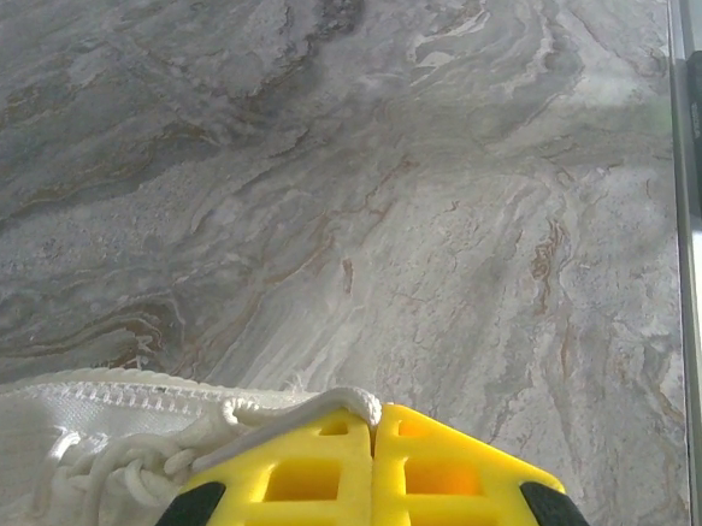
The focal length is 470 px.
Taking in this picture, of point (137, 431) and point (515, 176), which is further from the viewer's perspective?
point (515, 176)

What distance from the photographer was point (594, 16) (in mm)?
461

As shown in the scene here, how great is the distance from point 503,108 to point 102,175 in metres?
0.305

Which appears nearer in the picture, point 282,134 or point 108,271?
point 108,271

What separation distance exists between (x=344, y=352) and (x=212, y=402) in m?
0.077

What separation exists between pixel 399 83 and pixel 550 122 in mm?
127

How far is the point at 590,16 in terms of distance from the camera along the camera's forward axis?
1.513 feet

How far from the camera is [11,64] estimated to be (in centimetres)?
39.3

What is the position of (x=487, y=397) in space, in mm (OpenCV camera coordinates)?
(71, 71, 245)

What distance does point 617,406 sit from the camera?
244mm

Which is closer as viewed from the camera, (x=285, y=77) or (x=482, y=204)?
(x=482, y=204)

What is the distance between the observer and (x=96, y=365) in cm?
25.2

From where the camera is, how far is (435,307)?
0.902 feet

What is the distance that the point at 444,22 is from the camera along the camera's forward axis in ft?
1.467

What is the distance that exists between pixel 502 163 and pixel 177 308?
24.3 cm

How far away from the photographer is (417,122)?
36.5cm

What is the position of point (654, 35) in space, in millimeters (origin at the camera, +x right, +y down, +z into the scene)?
(296, -222, 444)
